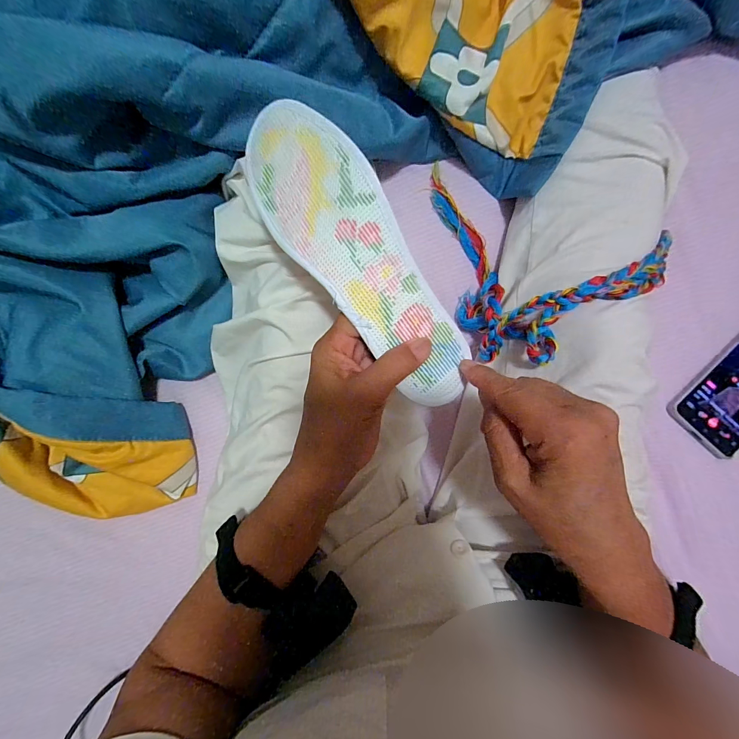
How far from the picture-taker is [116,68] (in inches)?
9.04

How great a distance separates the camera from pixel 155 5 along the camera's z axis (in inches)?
8.60

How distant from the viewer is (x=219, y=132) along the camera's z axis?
0.897 feet

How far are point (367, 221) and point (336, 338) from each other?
0.08 meters

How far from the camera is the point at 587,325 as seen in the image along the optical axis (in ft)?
0.92

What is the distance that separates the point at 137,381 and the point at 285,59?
0.999 ft

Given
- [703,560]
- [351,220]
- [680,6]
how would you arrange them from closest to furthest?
[351,220] < [680,6] < [703,560]

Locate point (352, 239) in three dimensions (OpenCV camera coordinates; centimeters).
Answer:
(-1.1, -8.4, 21.8)

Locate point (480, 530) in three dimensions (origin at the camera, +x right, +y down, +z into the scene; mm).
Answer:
(103, 150, 315)

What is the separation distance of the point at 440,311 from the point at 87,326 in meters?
0.29

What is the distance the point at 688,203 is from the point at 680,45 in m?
0.14

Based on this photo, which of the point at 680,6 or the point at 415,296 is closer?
the point at 415,296

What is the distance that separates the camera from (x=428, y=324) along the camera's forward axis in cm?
23.2

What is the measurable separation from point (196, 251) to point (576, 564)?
359mm

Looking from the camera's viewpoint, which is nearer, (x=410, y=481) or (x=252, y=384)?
(x=252, y=384)

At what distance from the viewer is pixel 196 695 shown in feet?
0.74

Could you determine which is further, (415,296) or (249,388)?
(249,388)

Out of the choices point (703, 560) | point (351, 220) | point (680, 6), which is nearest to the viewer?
point (351, 220)

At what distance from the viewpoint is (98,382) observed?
29.8 centimetres

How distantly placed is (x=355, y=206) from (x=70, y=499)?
373 mm

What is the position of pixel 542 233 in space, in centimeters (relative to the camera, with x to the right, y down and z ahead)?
(16.3, -12.9, 31.9)

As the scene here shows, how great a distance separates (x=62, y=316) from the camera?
28.4 cm

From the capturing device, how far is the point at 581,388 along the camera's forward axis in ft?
0.91
